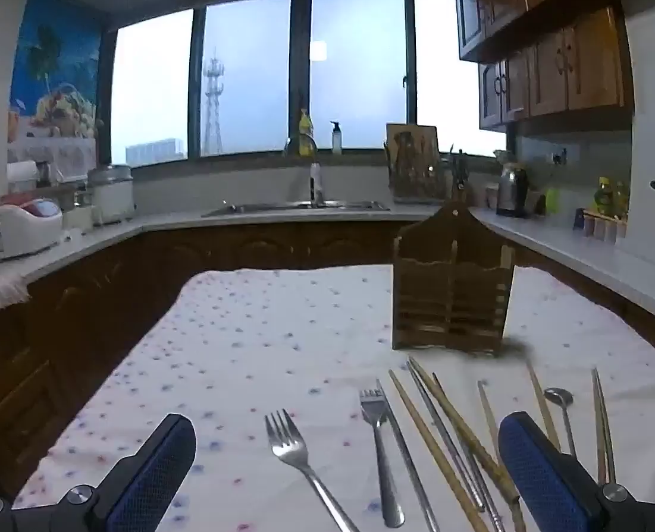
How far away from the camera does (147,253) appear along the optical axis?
1.578 meters

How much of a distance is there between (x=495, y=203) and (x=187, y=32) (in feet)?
7.301

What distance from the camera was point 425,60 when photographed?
7.158ft

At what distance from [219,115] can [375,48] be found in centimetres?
108.9

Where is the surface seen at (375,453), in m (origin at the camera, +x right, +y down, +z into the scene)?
(0.039, 0.156, 0.283)

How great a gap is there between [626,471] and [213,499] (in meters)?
0.351

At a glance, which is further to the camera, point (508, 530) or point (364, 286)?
point (364, 286)

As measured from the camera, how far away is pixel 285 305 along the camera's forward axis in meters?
0.622

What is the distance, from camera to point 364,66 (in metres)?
2.178

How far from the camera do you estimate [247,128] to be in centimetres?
223.3

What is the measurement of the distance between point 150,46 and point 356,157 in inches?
64.12

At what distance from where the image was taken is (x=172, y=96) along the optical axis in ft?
7.017

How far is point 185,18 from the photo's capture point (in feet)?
6.520

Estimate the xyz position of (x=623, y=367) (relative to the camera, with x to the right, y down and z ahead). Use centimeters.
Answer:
(40.0, 12.4, 37.4)

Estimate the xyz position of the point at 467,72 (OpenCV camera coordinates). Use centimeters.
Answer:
(93.6, -136.4, 220.4)

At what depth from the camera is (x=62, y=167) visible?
1.715 metres

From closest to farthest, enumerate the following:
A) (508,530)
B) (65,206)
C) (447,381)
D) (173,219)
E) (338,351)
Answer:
(508,530)
(447,381)
(338,351)
(65,206)
(173,219)

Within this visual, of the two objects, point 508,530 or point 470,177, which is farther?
point 470,177

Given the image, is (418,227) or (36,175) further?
(36,175)

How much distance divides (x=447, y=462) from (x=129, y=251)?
156.8cm

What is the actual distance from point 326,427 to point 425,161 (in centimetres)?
191.7

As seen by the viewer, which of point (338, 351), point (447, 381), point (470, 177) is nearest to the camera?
point (447, 381)

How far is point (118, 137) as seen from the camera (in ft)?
7.131
